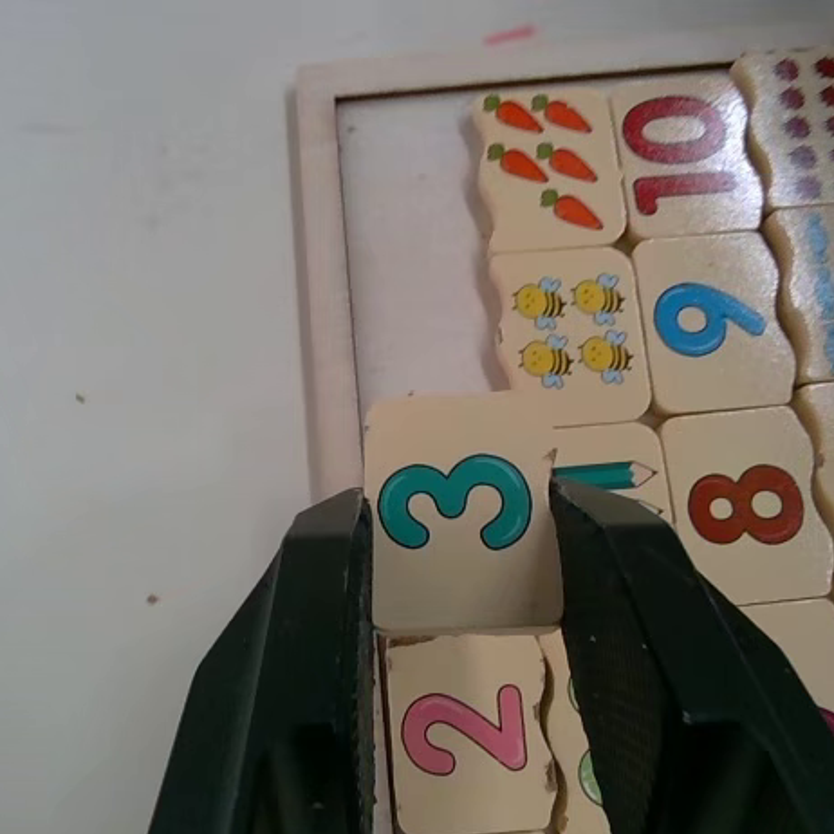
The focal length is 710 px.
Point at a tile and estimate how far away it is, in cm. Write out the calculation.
Location: (475, 775)
Opposite edges: (391, 741), (539, 728)
Apparent size = √((539 − 391)² + (741 − 728)²) = 149 px
Physical size ≈ 2.6 cm
Depth = focal length × physical size ÷ apparent size = 710 × 2.6 ÷ 149 = 12.4 cm
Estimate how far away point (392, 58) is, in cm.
15.4
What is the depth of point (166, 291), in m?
0.144
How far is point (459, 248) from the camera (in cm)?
14.4
